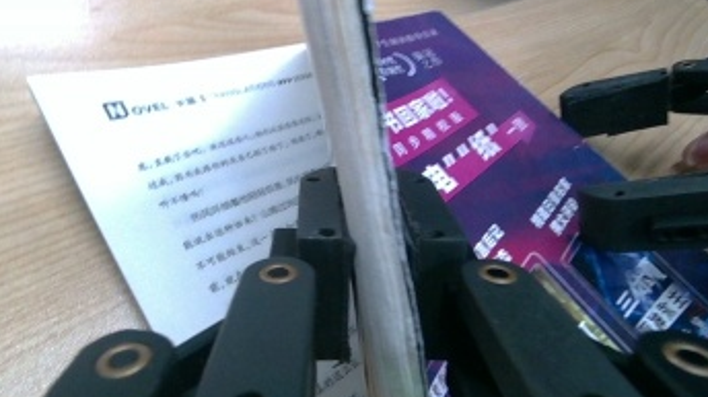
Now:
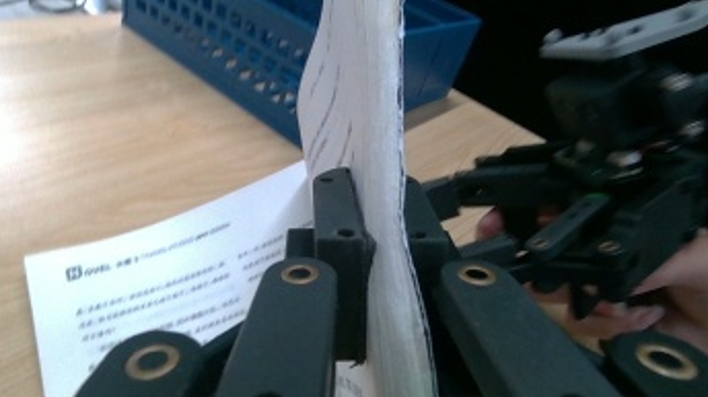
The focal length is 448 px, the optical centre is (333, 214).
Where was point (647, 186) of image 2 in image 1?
out of view
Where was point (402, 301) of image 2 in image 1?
moved
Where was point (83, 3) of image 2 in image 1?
out of view
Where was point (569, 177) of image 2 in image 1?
out of view
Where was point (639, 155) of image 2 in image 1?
out of view
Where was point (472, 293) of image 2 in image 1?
on the gripper
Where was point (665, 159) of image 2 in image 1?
out of view
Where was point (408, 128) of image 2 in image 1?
out of view
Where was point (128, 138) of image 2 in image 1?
out of view
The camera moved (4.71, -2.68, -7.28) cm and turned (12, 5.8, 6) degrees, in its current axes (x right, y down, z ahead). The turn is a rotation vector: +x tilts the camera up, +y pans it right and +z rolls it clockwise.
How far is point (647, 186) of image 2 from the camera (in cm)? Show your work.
Match in image 1: out of view, so can't triangulate
Estimated depth: about 19.0 cm
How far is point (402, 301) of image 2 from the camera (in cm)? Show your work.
Match in image 1: it moved, so can't triangulate
Estimated depth: about 7.5 cm
